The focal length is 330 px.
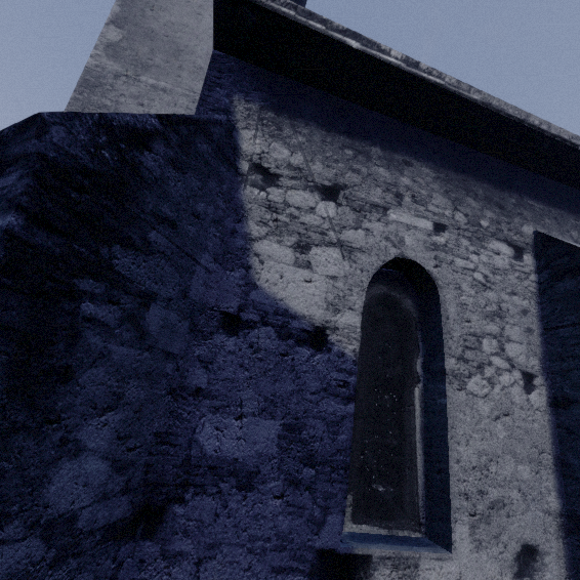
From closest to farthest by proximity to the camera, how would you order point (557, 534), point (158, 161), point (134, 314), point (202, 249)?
1. point (134, 314)
2. point (158, 161)
3. point (202, 249)
4. point (557, 534)

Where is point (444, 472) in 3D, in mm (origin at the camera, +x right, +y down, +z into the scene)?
(1402, 1669, 2926)

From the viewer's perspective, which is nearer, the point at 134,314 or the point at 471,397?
the point at 134,314

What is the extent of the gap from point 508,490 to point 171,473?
3.01 m

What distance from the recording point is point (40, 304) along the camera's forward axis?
1618 mm

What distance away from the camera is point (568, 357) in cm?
341

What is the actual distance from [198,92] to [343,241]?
4999 mm

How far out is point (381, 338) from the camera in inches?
136

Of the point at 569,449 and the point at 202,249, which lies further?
the point at 569,449

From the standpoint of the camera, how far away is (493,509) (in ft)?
9.46

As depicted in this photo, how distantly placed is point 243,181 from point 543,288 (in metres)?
3.58

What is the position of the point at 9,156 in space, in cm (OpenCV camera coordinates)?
(-145, -69, 172)

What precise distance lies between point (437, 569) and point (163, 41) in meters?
8.84

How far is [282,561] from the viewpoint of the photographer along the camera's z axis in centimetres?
230

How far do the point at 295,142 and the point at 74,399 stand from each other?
9.87 feet

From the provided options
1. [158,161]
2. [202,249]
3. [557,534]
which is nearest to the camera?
[158,161]

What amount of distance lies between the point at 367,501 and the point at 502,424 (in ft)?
5.01

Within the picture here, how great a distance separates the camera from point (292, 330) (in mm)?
2860

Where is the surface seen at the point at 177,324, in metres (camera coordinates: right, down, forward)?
(-0.85, 0.26, 2.46)

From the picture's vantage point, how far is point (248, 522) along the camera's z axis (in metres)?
2.32

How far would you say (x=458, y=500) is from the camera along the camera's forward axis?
9.25ft

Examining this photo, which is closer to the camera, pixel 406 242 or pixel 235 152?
pixel 235 152

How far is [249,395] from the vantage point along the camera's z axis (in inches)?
102
